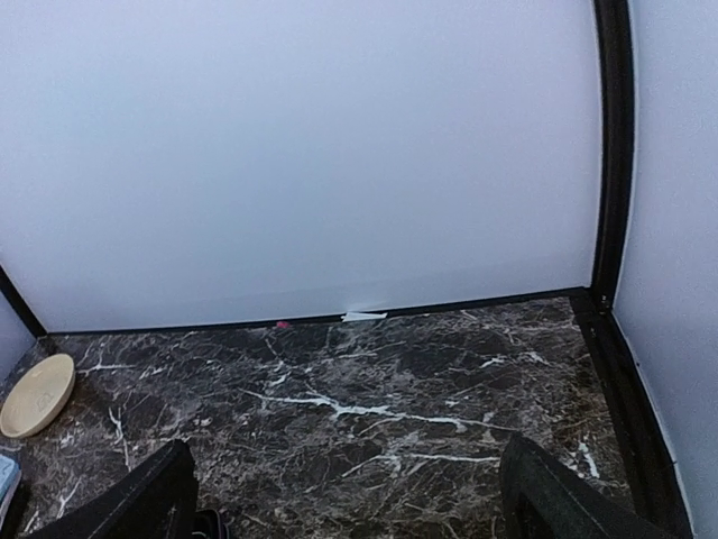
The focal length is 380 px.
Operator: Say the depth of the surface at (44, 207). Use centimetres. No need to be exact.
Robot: approximately 54 cm
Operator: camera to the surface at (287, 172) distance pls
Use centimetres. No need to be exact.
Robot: approximately 45 cm
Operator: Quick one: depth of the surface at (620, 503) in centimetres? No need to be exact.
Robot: approximately 22 cm
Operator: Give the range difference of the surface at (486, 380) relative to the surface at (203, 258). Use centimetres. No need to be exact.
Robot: approximately -16 cm
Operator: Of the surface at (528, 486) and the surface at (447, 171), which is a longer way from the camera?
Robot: the surface at (447, 171)
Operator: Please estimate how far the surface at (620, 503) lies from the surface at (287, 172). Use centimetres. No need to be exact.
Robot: approximately 49 cm
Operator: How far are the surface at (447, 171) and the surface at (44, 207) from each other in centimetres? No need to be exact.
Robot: approximately 68 cm
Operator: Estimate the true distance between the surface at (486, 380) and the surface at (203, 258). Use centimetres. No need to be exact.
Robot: approximately 42 cm
